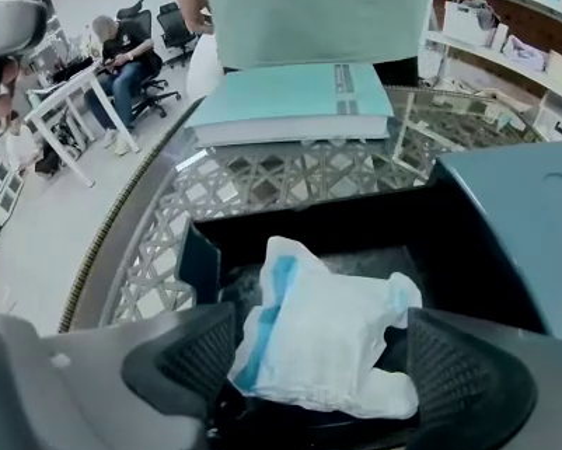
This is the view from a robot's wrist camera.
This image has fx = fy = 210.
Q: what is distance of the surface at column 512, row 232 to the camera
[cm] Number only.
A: 7.1
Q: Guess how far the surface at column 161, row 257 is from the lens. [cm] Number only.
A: 20.4
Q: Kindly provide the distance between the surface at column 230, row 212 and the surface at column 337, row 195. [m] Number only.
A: 0.110
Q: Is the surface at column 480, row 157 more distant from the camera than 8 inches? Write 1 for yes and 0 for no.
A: 0
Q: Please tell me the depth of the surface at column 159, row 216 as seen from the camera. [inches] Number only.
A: 9.1
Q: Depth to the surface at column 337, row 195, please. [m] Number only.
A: 0.207
